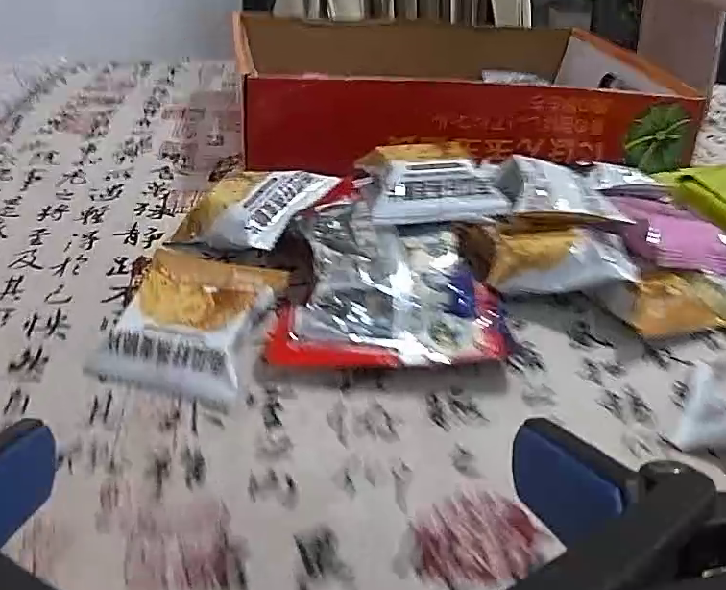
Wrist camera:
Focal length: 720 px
the spot at pixel (559,87) or the spot at pixel (490,472) farther away: the spot at pixel (559,87)
the spot at pixel (356,6) depth (from camera): 1264 mm
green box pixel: not in view
closest between the open red cardboard box near (450,100) and the spot at pixel (193,120): the open red cardboard box near (450,100)
